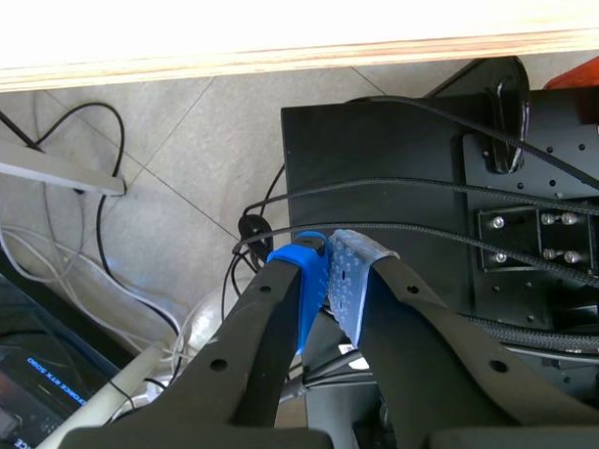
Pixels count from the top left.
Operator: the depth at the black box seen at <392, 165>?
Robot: 349 millimetres
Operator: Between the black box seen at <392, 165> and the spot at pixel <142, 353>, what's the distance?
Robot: 635 millimetres
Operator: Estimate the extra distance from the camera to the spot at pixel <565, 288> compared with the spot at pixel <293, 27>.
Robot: 231 millimetres
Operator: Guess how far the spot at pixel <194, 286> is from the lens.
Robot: 832 millimetres
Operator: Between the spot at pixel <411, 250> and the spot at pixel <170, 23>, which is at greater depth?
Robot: the spot at pixel <411, 250>
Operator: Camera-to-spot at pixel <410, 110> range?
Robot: 349 millimetres
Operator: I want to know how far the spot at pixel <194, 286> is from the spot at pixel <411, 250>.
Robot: 593 millimetres
